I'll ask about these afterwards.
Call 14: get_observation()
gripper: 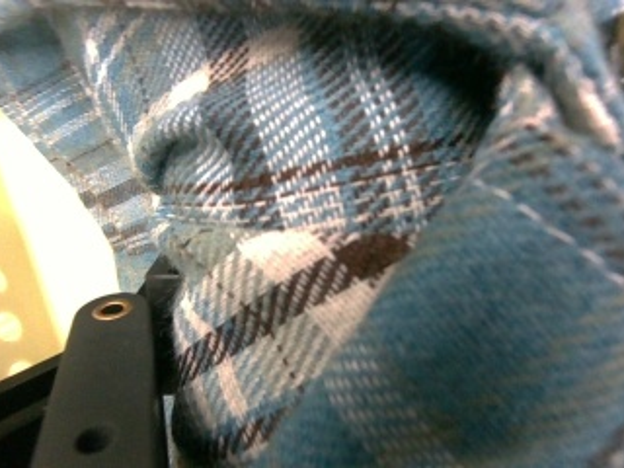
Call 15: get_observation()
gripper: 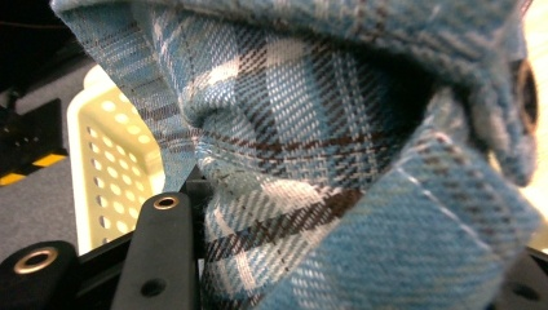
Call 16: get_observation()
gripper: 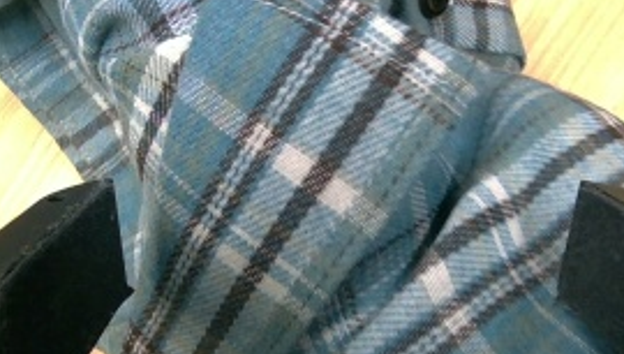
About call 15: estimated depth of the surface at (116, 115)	0.226 m.
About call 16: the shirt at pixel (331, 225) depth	0.087 m.
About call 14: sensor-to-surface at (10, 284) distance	0.125 m.
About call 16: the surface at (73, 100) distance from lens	0.179 m.
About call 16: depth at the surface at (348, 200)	0.086 m.
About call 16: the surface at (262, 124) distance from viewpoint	0.088 m.
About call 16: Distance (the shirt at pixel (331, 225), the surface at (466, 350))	0.033 m.
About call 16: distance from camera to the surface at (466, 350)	0.088 m.
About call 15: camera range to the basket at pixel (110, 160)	0.213 m.
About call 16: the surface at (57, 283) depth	0.074 m.
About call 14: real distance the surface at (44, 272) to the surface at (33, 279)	0.004 m.
